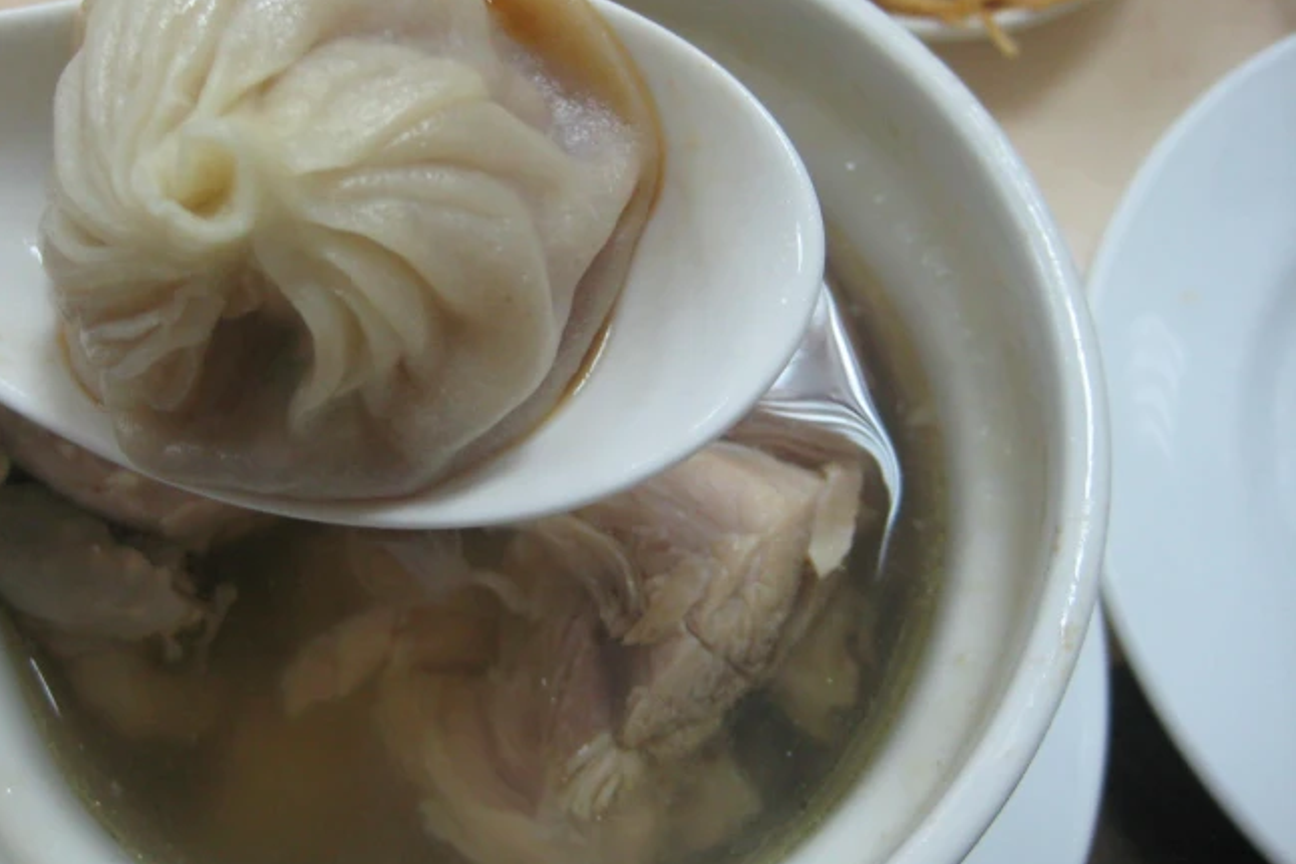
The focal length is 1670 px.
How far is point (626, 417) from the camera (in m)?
0.140
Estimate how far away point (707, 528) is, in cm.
16.4
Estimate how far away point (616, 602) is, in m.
0.165
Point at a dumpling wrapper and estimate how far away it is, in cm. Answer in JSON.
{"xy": [338, 191], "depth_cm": 12.1}
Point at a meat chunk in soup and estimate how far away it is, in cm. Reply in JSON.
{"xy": [588, 670], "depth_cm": 16.4}
